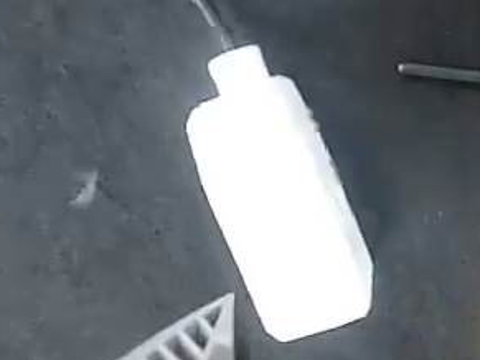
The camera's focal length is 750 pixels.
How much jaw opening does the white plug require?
0.024 m
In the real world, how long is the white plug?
0.056 m
